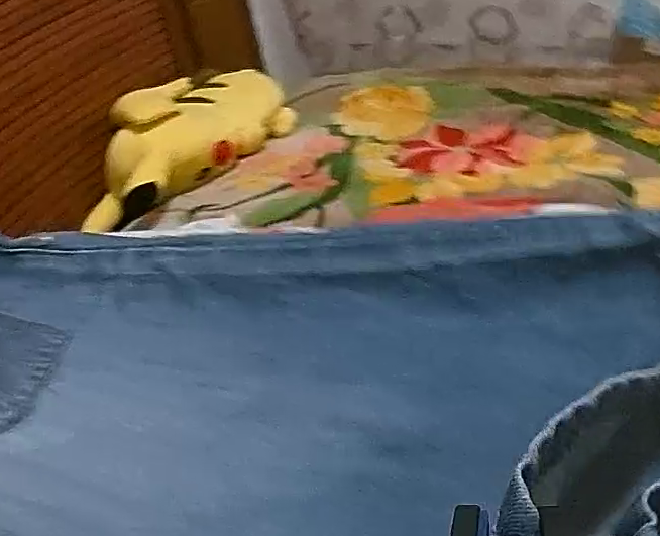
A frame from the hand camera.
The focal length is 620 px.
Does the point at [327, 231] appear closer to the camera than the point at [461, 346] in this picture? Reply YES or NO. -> NO
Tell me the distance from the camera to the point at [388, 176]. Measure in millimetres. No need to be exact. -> about 979 millimeters
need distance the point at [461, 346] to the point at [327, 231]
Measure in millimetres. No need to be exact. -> about 95 millimeters
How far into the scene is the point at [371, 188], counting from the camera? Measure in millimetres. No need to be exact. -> about 953 millimeters
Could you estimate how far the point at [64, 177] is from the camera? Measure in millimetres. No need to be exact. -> about 1029 millimeters
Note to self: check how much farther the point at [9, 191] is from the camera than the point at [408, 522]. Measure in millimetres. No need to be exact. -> about 755 millimeters
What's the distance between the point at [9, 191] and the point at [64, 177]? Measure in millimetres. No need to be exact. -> about 117 millimeters
